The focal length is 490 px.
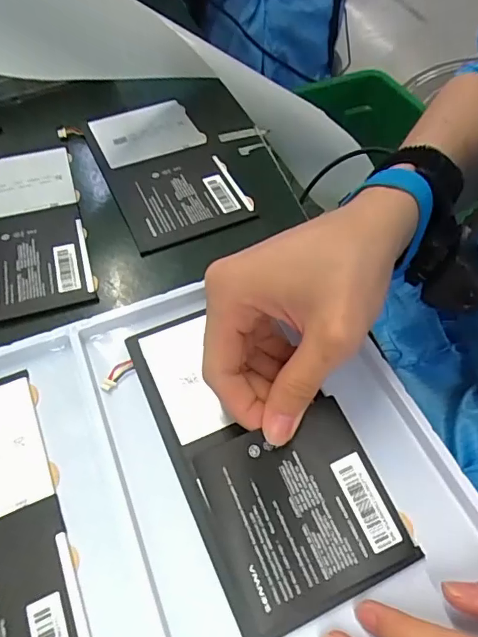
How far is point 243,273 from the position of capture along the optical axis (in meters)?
0.225

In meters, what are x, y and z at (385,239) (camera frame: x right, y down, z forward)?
(0.069, -0.037, 0.230)

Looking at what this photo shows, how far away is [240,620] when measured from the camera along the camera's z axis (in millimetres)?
212

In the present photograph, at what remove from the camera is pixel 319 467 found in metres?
0.237

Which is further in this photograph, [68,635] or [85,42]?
[85,42]

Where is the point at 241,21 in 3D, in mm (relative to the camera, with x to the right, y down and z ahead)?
(4, -440, 724)

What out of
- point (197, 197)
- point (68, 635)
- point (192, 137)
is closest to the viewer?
point (68, 635)

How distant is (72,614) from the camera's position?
0.703 ft

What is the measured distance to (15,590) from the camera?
0.719 feet

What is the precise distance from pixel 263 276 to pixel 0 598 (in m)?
0.185

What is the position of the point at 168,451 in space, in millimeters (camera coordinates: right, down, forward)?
(-37, 70, 256)

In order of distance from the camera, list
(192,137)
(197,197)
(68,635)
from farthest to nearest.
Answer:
(192,137) → (197,197) → (68,635)

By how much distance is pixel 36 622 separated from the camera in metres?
0.211

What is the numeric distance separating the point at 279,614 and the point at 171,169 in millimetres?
308

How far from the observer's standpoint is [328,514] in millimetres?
229

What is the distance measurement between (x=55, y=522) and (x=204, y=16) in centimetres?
71.4

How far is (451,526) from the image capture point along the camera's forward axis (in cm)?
23.5

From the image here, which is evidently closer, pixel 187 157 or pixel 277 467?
pixel 277 467

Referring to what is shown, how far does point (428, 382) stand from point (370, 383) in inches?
4.82

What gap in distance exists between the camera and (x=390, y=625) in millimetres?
196

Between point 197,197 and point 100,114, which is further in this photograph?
point 100,114

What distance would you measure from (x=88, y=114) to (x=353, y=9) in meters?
1.349

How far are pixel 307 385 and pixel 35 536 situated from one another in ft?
0.484
